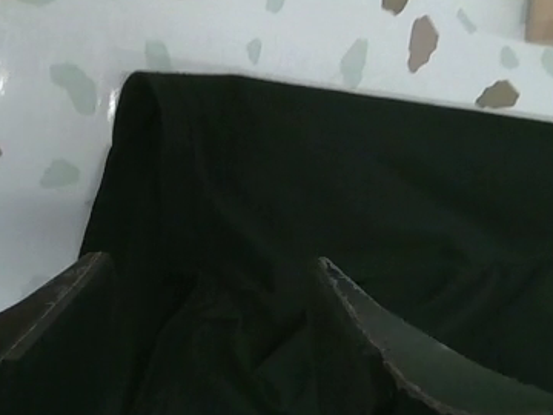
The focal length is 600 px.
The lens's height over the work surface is 19.6 centimeters.
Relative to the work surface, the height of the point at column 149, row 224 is 0.0 centimeters.
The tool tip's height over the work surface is 5.5 centimeters.
